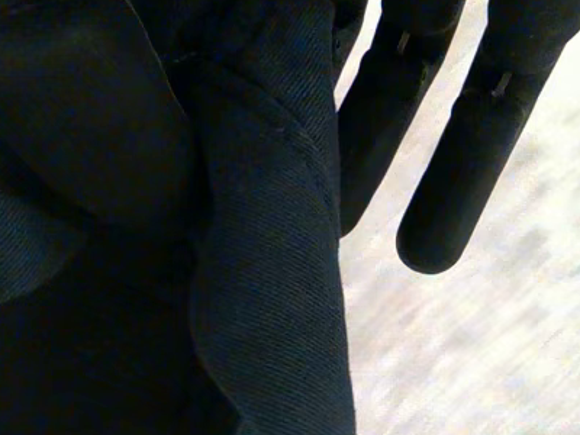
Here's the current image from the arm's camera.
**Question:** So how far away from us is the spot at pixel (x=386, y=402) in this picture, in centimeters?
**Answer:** 53.5

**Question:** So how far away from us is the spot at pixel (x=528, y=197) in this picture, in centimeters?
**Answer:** 54.6

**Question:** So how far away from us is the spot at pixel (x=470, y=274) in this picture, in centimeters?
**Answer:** 54.3

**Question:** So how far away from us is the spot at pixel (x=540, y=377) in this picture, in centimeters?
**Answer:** 50.7

